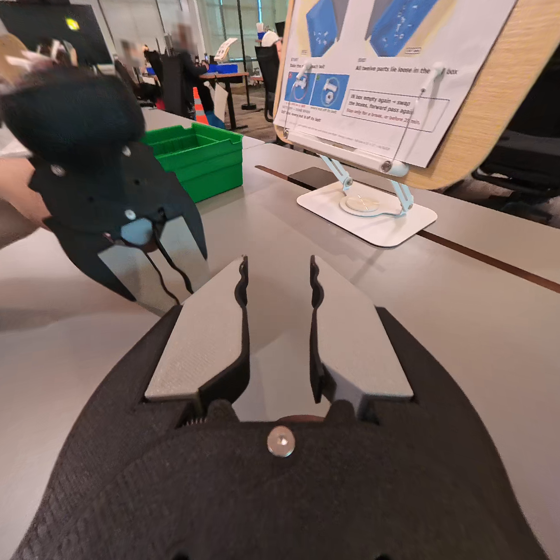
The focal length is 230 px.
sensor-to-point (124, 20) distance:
4.89 m.
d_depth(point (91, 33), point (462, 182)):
1.93 m.
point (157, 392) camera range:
0.06 m.
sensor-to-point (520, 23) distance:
0.18 m.
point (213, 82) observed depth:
4.04 m.
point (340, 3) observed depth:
0.28 m.
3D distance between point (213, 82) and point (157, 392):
5.36 m.
